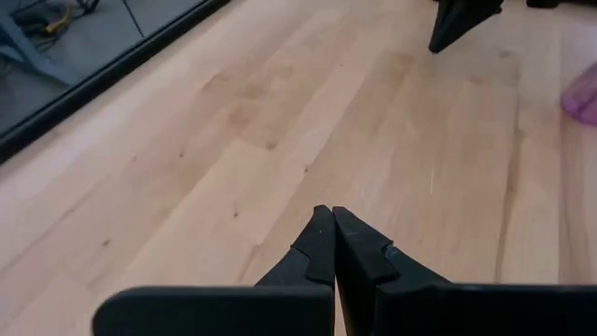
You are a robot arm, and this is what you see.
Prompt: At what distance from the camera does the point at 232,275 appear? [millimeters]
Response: 257

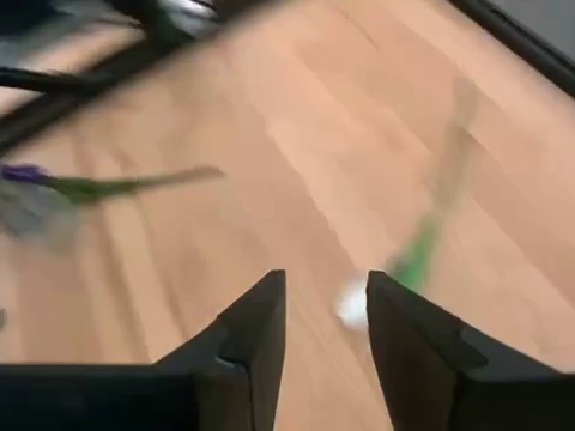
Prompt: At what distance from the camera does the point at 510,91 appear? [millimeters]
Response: 435

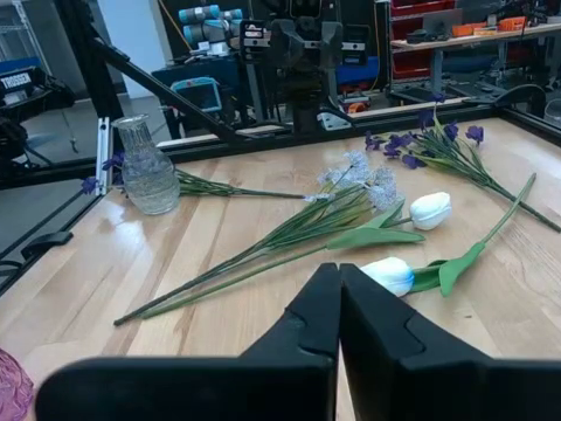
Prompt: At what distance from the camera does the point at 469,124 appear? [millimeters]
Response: 671

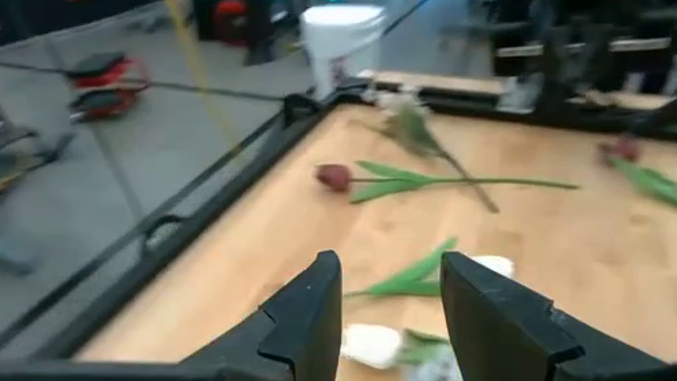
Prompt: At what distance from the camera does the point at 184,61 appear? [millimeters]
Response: 4030

